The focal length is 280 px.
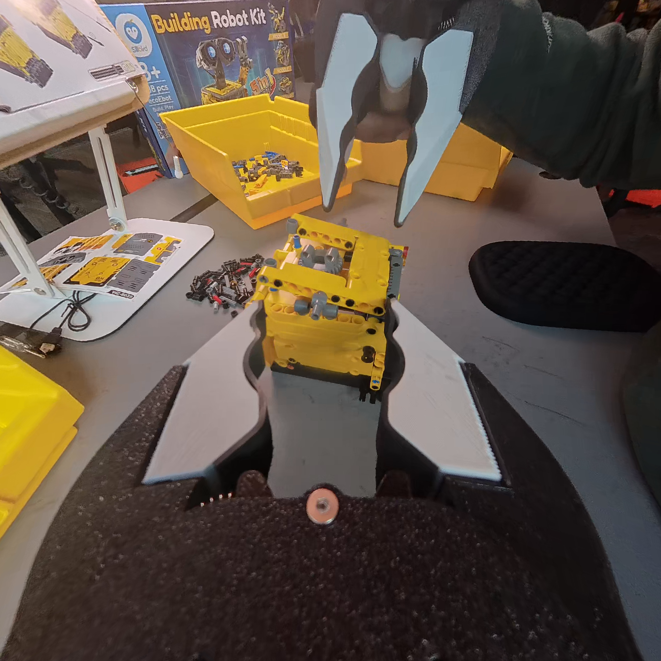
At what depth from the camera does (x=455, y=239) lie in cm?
37.7

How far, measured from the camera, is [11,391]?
18.7 centimetres

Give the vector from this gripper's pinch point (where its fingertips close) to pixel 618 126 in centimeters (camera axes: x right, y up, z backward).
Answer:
(26.5, 17.3, -10.2)

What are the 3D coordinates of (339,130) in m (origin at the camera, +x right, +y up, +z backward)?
(0.005, 0.114, -0.157)

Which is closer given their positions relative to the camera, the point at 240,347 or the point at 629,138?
the point at 240,347

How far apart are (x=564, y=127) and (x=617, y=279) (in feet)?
0.52

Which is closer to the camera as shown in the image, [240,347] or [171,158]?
[240,347]

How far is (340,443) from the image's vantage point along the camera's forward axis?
20.6 centimetres

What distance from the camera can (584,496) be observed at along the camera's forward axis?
0.585ft

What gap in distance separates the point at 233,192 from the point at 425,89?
11.59 inches

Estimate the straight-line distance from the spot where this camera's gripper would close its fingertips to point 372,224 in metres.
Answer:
0.30

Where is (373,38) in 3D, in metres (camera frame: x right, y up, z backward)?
(0.024, 0.160, -0.152)

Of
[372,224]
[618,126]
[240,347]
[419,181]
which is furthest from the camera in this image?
[372,224]

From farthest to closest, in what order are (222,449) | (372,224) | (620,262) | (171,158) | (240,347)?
(171,158)
(372,224)
(620,262)
(240,347)
(222,449)

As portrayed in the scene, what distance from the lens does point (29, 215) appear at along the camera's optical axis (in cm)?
188.8

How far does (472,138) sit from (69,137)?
45.7 cm

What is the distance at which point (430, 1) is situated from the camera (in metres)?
0.15

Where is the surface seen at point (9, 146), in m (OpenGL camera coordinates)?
(-0.231, 0.132, -0.199)

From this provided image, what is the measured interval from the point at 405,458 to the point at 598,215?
21.06 inches

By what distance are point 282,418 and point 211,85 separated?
613mm

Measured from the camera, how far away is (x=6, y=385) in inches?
7.22

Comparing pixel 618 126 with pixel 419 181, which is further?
pixel 618 126

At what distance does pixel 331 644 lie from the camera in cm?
3.8

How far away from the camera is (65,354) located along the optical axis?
26.9 cm

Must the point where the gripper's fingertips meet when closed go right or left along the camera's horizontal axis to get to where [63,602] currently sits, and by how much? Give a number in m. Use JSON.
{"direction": "left", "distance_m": 0.042}

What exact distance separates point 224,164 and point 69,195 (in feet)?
8.96

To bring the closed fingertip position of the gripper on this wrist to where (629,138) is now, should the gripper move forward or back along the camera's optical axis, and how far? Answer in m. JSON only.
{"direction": "forward", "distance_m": 0.109}
